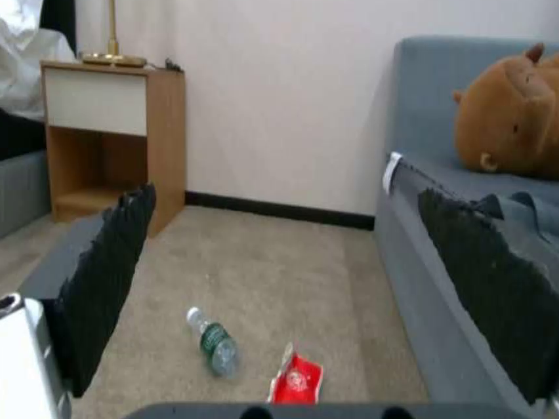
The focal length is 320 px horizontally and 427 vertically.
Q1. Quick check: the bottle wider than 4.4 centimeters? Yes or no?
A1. Yes.

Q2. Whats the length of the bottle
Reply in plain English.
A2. About 15.3 centimeters.

